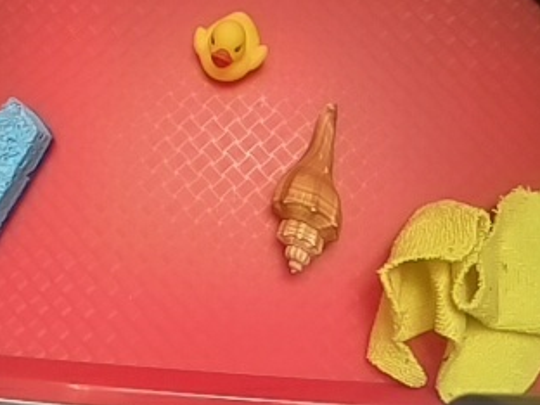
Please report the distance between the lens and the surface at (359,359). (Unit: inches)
11.3
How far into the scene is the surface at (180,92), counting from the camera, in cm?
30.1
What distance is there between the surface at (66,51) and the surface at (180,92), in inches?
2.6
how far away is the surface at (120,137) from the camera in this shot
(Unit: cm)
29.5
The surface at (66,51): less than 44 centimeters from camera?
Yep.
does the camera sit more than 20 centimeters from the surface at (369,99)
Yep.
